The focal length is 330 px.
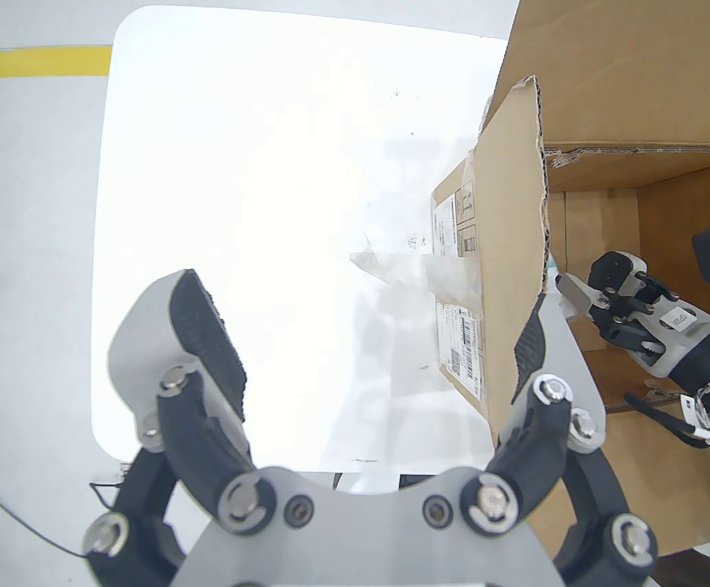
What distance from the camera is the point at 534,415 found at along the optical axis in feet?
0.260

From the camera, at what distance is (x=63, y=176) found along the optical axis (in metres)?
1.011

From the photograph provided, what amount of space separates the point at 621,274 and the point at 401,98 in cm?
33.2

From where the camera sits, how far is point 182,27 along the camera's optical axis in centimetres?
39.7

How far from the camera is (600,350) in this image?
424 millimetres

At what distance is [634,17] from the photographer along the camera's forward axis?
17.3cm

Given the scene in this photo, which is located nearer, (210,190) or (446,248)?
(446,248)

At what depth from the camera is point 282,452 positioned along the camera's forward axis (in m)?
0.438

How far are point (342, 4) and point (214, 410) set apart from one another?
1288 millimetres

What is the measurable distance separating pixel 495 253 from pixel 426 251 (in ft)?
0.728

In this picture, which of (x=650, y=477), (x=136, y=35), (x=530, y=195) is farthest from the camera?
(x=136, y=35)

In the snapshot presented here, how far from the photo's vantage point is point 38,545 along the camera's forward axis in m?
1.055

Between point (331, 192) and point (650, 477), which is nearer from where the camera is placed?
point (650, 477)

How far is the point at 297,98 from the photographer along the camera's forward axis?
407mm

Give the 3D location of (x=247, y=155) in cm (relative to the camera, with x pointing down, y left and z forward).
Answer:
(-17.5, 13.6, 41.1)

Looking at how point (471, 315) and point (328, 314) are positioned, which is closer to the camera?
point (471, 315)

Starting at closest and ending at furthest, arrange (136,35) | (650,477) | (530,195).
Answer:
(530,195) → (650,477) → (136,35)

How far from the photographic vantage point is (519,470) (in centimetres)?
6.7

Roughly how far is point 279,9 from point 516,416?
1.303 metres

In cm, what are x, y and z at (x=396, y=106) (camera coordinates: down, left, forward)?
(-24.4, -5.4, 40.9)

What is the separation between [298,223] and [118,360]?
0.348 m

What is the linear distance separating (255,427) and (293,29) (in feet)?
1.706

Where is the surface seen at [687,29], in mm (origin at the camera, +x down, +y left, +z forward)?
(-175, -220, 174)
